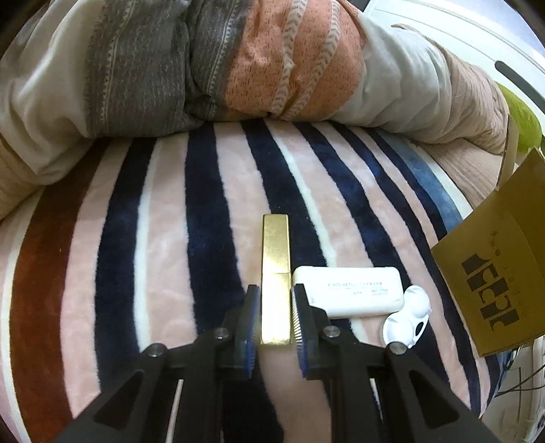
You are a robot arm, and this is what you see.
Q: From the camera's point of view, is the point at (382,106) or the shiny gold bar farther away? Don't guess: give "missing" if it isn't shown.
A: point at (382,106)
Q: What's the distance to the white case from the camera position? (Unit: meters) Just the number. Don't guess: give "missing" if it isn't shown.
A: 0.135
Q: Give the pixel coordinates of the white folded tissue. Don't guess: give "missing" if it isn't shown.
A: missing
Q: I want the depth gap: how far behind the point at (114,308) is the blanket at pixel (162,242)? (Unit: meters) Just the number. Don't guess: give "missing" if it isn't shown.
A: 0.036
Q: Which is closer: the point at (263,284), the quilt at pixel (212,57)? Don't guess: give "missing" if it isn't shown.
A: point at (263,284)
